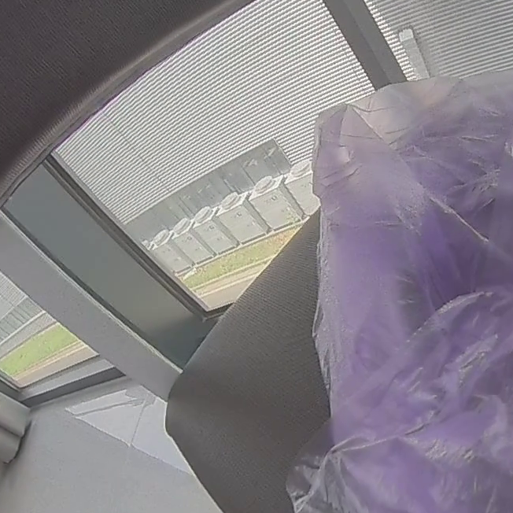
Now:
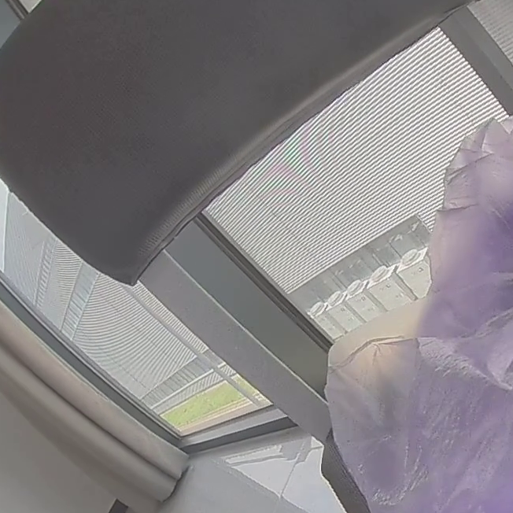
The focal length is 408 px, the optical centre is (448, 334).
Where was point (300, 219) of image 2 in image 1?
[145, 149]
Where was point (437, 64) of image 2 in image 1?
[299, 3]
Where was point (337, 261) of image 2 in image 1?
[183, 196]
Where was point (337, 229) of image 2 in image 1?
[183, 162]
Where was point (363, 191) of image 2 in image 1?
[213, 123]
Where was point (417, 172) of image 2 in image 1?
[272, 108]
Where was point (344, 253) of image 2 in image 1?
[190, 188]
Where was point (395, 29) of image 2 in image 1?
out of view
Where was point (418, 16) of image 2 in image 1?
out of view
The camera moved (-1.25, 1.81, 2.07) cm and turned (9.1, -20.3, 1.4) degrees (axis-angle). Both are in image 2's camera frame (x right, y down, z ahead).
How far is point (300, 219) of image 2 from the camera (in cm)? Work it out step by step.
Match in image 1: (145, 149)
Lens distortion: too large to triangulate
Estimated depth ≈ 79.3 cm
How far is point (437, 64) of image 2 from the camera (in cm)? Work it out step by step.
Match in image 1: (299, 3)
Lens distortion: too large to triangulate
Estimated depth ≈ 59.8 cm
